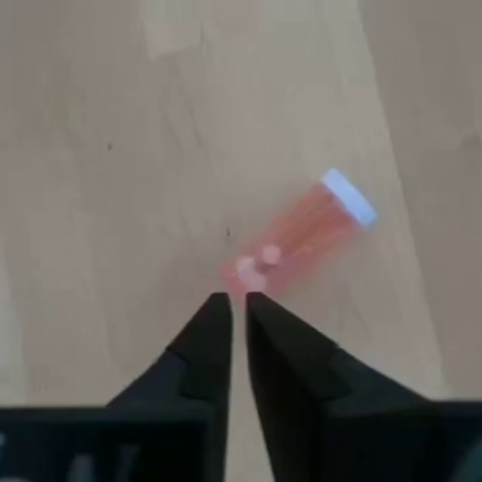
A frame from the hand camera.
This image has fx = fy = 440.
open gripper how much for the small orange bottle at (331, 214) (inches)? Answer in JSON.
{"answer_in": 1.0}
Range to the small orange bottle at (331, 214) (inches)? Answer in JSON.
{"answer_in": 7.2}
